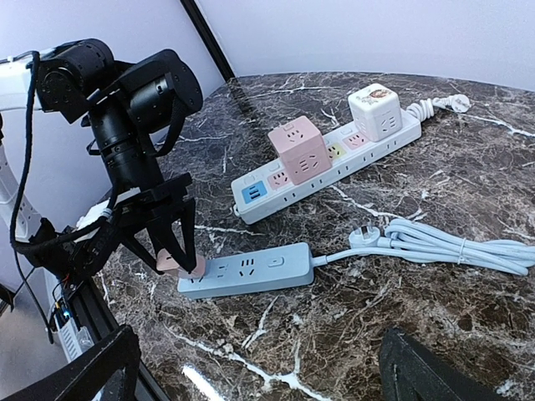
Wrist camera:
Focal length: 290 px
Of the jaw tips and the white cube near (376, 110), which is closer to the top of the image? the white cube near (376, 110)
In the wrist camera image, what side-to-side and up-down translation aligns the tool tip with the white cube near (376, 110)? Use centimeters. right: 14.9; up: 4.8
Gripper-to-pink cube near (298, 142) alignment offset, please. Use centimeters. right: 4.6; up: 0.4
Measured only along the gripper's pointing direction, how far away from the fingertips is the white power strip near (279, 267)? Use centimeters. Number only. 18.6
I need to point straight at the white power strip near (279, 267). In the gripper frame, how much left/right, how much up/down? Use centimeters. right: 2.1; down: 11.2
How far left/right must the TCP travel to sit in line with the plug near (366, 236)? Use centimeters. right: 11.5
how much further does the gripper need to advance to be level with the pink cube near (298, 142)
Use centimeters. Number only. 28.1
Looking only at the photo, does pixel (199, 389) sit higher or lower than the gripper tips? lower
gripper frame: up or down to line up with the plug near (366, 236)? down
